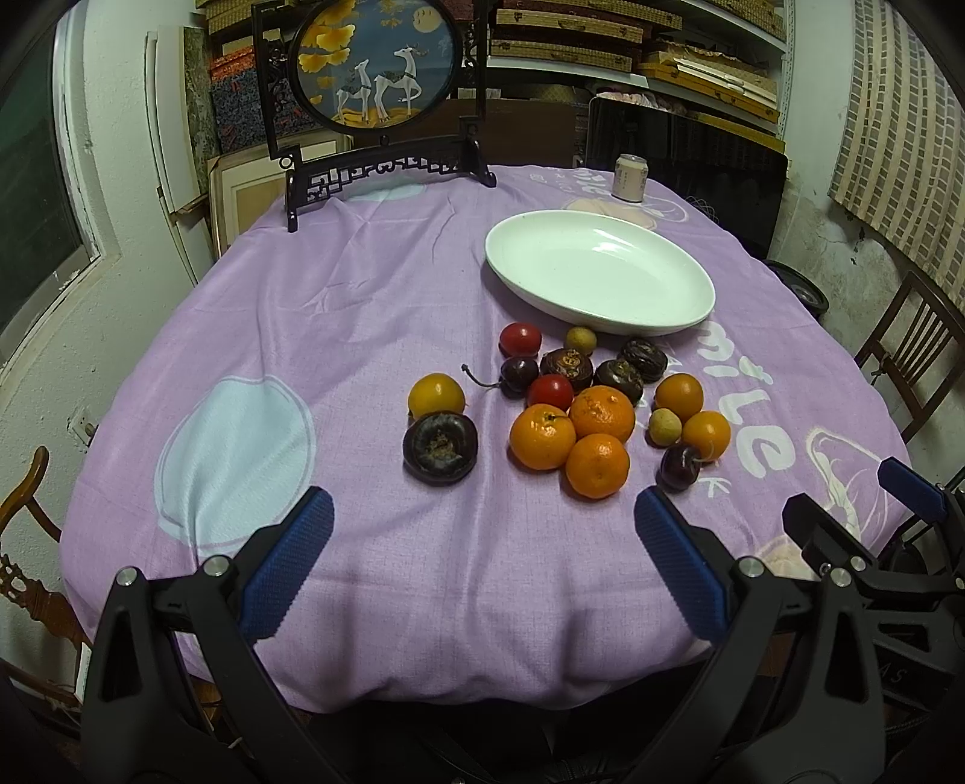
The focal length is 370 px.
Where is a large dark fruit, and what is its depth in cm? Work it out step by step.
Pixel: (440, 447)
Edges: (403, 448), (477, 448)
Size in pixels = 477 − 403 = 74 px
Physical size ≈ 4.4 cm
Depth = focal length × physical size ÷ size in pixels = 370 × 4.4 ÷ 74 = 22.0 cm
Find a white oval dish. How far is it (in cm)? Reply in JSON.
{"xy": [604, 273], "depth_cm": 39.2}
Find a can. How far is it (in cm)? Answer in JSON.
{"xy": [631, 172], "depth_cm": 57.7}
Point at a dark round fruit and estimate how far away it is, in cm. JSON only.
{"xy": [618, 374], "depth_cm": 25.8}
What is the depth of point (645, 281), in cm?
38.5
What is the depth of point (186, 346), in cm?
30.5
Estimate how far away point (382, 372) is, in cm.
27.9
